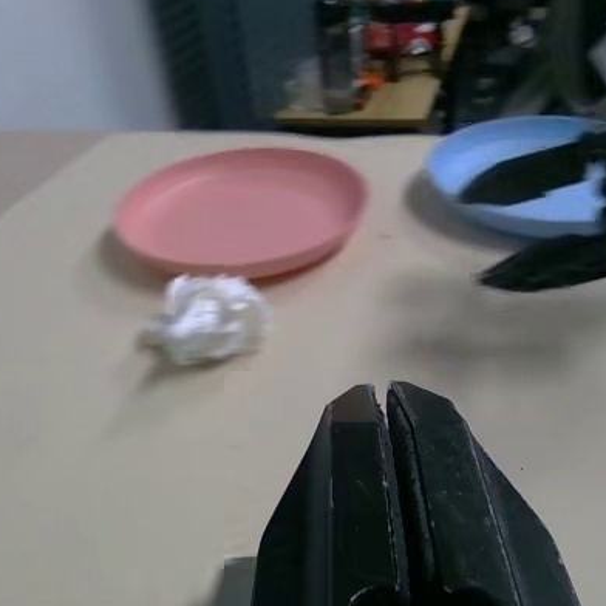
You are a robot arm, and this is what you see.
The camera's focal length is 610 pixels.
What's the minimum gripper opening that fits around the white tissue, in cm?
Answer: 6.6
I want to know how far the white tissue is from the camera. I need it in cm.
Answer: 32.7
